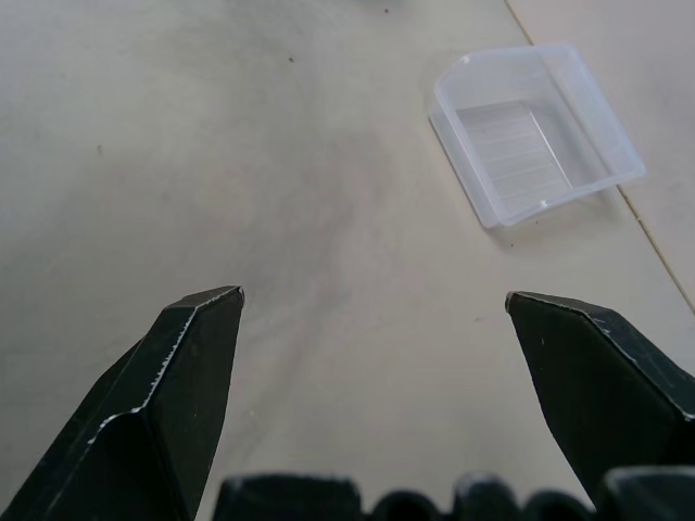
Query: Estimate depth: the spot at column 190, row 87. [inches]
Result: Around 9 in.
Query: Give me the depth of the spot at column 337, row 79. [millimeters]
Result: Depth: 271 mm.
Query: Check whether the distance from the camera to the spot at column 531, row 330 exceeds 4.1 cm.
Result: Yes
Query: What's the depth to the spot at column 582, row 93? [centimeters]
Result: Around 32 cm.
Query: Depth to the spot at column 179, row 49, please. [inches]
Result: About 10 in from the camera.
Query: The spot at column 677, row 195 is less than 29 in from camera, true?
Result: Yes
